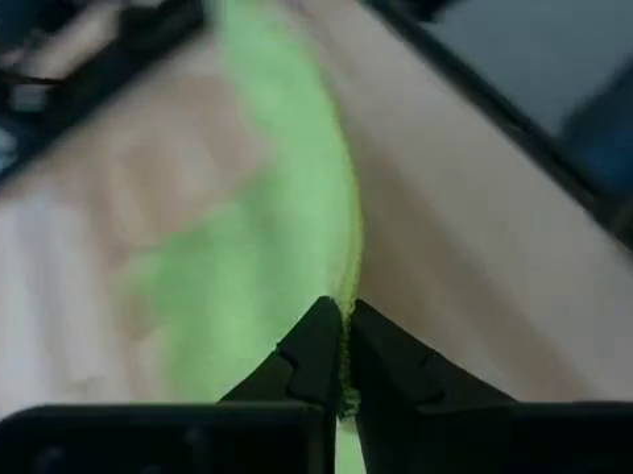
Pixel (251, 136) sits 367 mm from the camera.
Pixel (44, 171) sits 450 mm from the camera.
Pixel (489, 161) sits 286 mm from the camera.
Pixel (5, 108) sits 424 mm from the camera.
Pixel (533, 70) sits 299 mm from the camera.
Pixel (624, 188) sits 249 mm from the camera.
